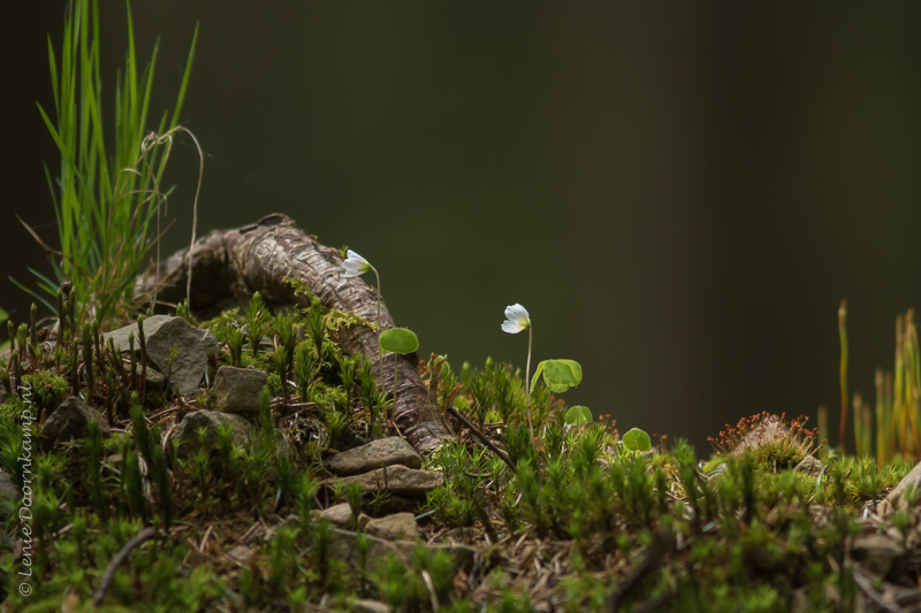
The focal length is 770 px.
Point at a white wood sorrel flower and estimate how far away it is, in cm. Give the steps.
Pixel: (514, 328)
Endpoints: (516, 303), (533, 437)
Apparent size = √((533 − 516)² + (437 − 303)²) = 135 px
Physical size ≈ 7.8 cm
Distance from the camera = focal length × physical size ÷ apparent size = 770 × 7.8 ÷ 135 = 44.5 cm
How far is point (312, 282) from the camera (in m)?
0.510
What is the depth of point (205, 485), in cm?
33.7
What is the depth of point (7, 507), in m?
0.332
